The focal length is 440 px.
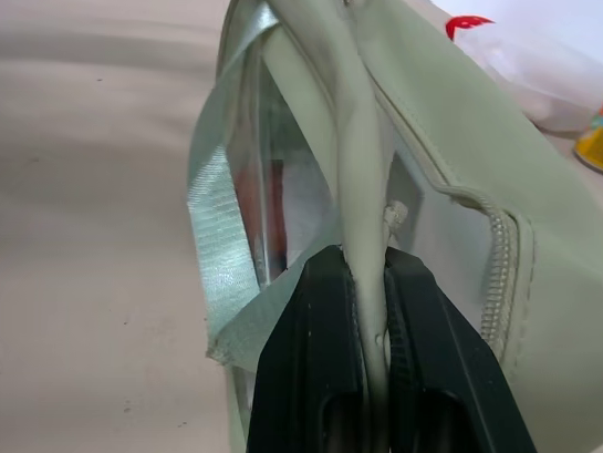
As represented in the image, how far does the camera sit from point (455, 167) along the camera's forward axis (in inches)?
4.22

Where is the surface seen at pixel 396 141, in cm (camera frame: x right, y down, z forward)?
(2.5, -2.3, 11.4)

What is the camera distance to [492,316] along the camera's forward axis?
0.08 meters

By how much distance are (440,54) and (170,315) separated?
0.18m

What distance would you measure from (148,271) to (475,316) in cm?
20.8

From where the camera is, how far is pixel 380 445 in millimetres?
67

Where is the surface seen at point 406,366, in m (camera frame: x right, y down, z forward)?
(0.015, 0.020, 0.062)

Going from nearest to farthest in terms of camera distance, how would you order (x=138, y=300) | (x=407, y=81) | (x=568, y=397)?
(x=568, y=397) → (x=407, y=81) → (x=138, y=300)

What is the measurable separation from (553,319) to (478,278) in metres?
0.02

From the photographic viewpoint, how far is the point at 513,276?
0.271 ft

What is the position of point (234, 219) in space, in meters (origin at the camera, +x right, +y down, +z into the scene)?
(-0.028, -0.003, 0.183)

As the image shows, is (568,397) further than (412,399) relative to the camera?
Yes

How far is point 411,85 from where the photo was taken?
0.418 feet

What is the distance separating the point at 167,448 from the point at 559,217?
0.18 m

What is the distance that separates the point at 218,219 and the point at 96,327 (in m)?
0.10

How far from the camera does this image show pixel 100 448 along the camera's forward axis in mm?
184

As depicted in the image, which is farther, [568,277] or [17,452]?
[17,452]

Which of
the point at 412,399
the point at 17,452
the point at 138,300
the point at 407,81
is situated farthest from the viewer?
the point at 138,300

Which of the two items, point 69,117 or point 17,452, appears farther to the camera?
point 69,117

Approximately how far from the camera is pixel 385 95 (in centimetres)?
12.4

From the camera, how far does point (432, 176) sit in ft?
0.35

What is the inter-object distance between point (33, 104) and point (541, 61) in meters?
0.51

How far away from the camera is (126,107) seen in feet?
1.21
